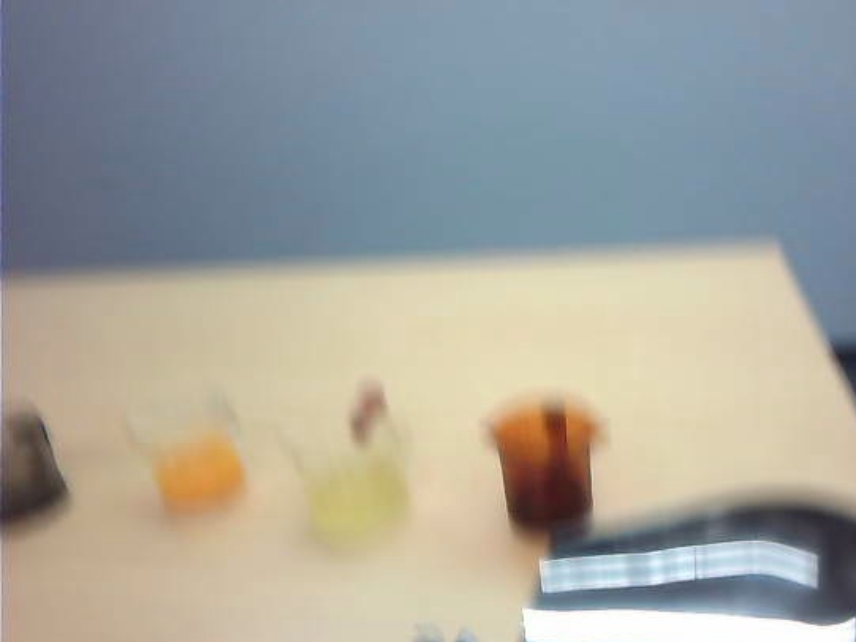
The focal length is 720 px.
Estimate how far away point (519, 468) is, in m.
0.413
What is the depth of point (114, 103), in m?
1.622
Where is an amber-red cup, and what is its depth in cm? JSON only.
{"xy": [546, 459], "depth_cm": 41.6}
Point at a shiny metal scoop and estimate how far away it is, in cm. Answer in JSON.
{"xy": [720, 609], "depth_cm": 35.1}
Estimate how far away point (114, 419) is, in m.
0.633
